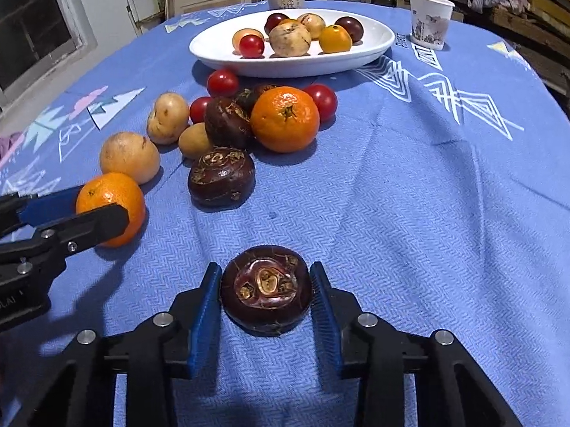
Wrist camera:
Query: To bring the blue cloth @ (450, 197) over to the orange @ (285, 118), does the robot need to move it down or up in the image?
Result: up
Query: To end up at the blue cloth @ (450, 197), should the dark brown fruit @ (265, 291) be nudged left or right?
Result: right
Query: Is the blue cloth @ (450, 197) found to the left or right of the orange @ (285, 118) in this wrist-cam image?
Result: right
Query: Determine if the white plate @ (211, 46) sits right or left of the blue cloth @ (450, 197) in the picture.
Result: left
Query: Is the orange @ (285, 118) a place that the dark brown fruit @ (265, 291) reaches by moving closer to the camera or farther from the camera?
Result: farther
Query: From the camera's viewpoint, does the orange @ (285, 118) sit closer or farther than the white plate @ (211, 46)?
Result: closer
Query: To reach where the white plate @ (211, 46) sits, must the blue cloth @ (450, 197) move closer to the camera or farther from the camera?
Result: farther
